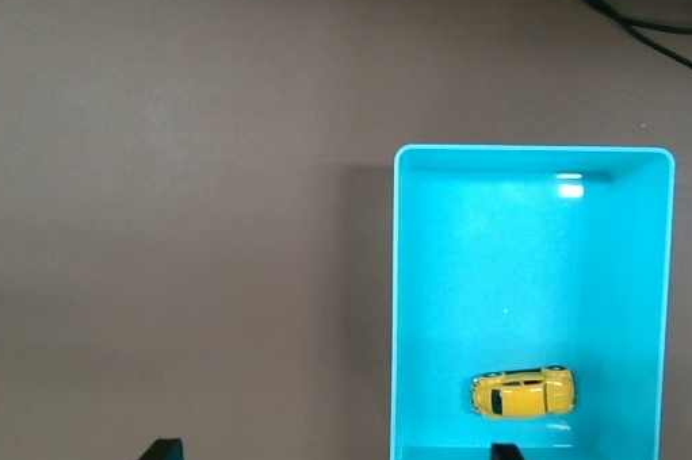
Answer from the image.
Q1. How wide must the gripper open to fit around the car? Reply in plain English.
A1. Roughly 4.9 cm.

Q2. Checking: how far is the bin @ (531,158) from the car @ (523,393)? Reply in plain English.
A2. It comes to 23.5 cm.

Q3. Tell me: the bare table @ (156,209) or the bin, which is nearer the camera? Reply in plain English.
A3. Pretty sure it's the bin.

Q4. From this vantage point, how far off is the car? Reply in plain English.
A4. About 53.4 cm from the camera.

Q5. Along its longest axis, how long is the car? Reply in plain English.
A5. Estimated 10.5 cm.

